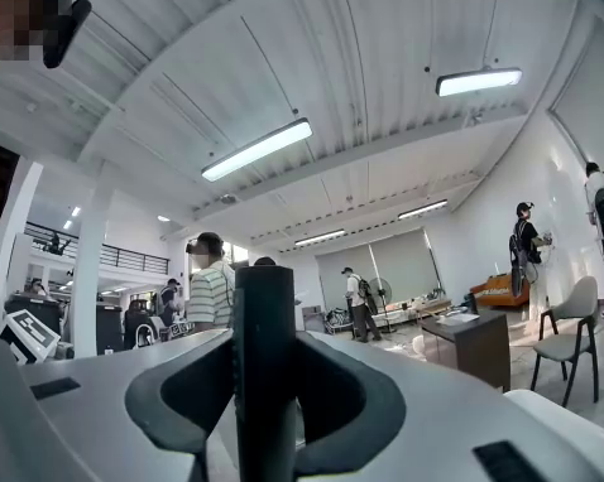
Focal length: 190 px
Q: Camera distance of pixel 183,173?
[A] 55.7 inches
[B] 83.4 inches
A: [B]
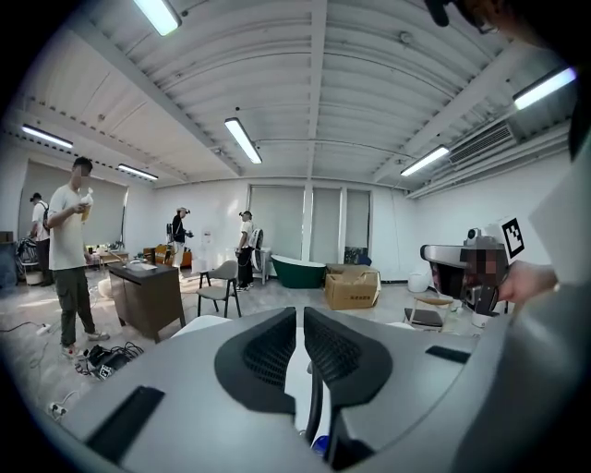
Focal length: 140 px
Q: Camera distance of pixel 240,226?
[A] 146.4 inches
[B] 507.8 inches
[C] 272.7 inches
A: [A]
